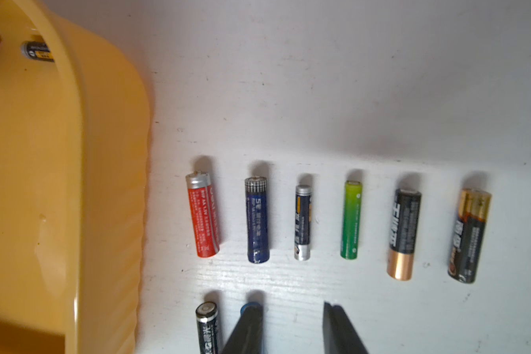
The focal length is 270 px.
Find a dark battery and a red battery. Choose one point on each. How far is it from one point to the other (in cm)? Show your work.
Dark battery: at (475, 198), depth ≈ 14.3 cm
Red battery: at (198, 180), depth ≈ 15.2 cm
Offset across the image ≈ 15.2 cm
Depth offset = 15.2 − 14.3 = 0.9 cm
Distance = √(offset across the image² + depth offset²) = √(15.2² + 0.9²) = 15.2 cm
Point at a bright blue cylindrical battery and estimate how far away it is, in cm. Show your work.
Pixel: (256, 183)
Edge pixels: (255, 176), (258, 262)
Apparent span = √((258 − 255)² + (262 − 176)²) = 86 px
Physical span ≈ 4.8 cm
Depth = focal length × physical span / apparent span = 270 × 4.8 / 86 = 15.1 cm
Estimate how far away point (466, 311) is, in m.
0.164
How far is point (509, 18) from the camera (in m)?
0.137
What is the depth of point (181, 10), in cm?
14.9
